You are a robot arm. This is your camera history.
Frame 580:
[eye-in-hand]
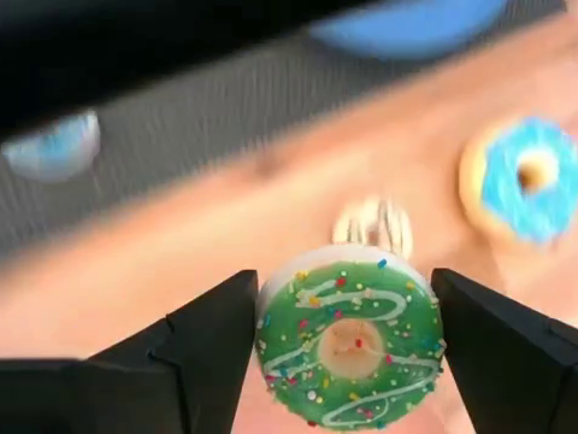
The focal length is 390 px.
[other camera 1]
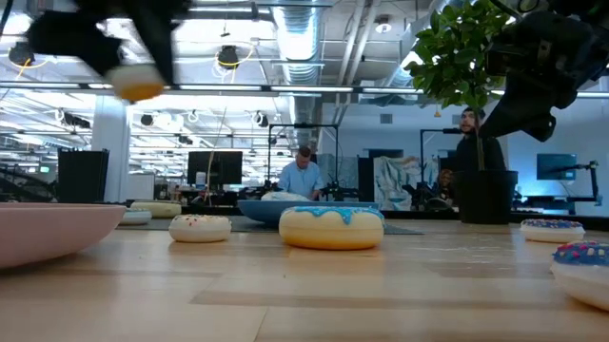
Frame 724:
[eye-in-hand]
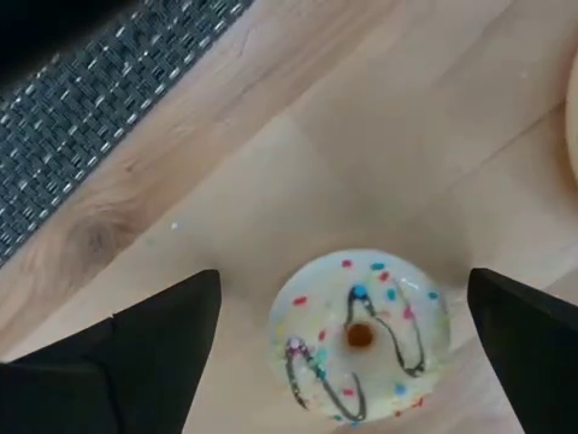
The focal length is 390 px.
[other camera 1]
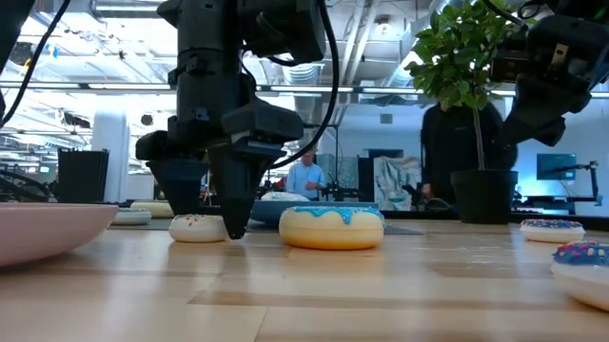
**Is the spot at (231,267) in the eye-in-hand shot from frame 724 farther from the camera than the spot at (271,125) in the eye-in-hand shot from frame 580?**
no

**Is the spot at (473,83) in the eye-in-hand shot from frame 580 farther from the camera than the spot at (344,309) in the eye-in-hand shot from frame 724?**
yes

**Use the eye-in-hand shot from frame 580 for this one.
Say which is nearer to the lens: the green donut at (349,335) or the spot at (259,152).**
green donut at (349,335)

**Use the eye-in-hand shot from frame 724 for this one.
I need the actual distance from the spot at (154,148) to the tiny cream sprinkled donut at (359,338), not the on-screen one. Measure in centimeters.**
7.2

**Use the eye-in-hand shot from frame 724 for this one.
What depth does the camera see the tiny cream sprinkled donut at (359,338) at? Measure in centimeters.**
9.8

